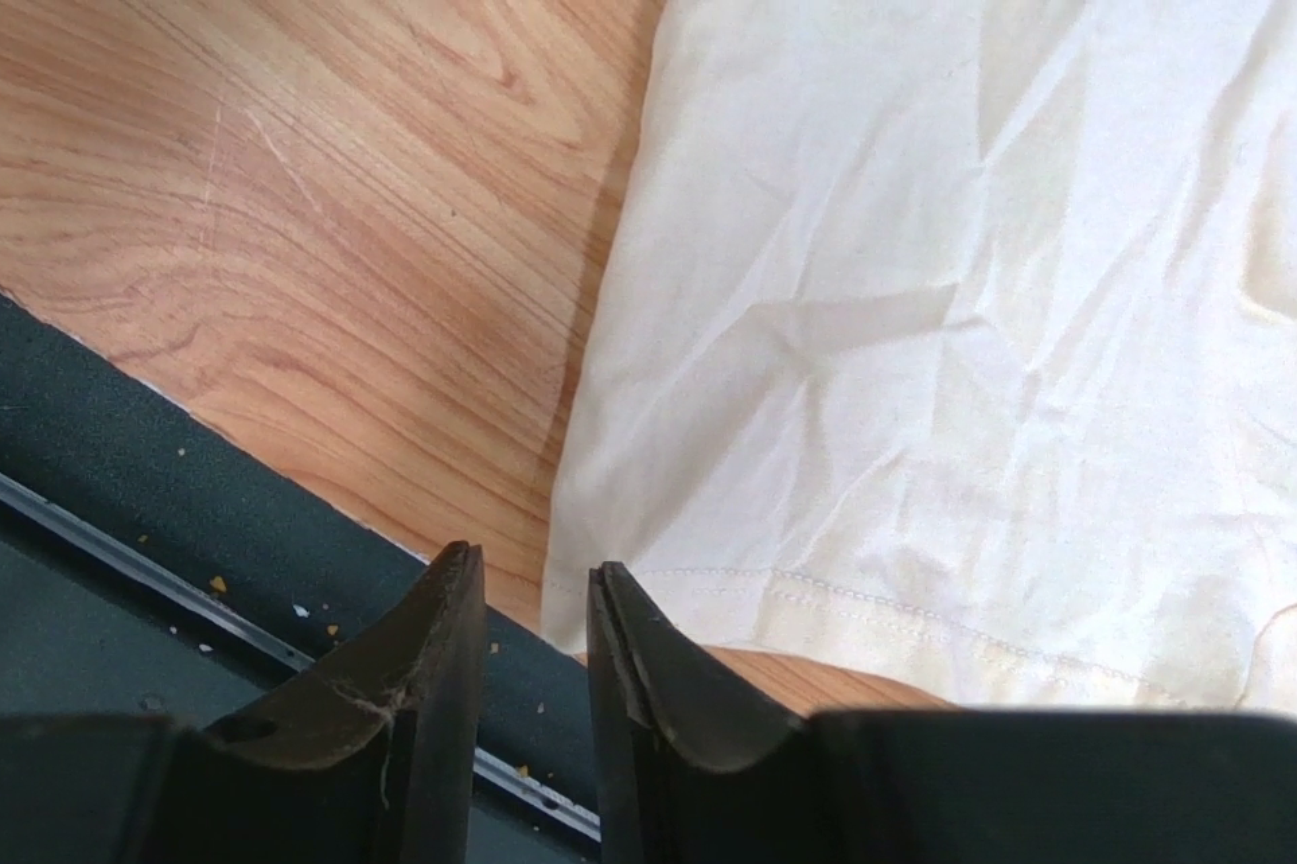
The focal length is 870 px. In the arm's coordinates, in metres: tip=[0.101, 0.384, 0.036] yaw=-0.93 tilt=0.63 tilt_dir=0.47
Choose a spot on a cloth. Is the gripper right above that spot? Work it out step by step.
Cloth: at (989, 448)
Where the gripper would land: (522, 537)
Error right in the picture ≈ 0.097 m
Error up in the picture ≈ 0.015 m
Picture right, in the arm's axes = (cos(yaw), sin(yaw)) = (cos(-0.93), sin(-0.93)) = (0.598, -0.802)
Picture up, in the arm's axes = (-sin(yaw), cos(yaw)) = (0.802, 0.598)
Move = error right × picture right + error up × picture up = 0.097 × (0.598, -0.802) + 0.015 × (0.802, 0.598) = (0.070, -0.069) m
New position = tip + move = (0.101, 0.384) + (0.070, -0.069) = (0.171, 0.315) m
Distance to move = √(0.070² + (-0.069)²) = 0.098 m
Lined up (within 0.02 m)? 0.098 ≥ 0.02, so no
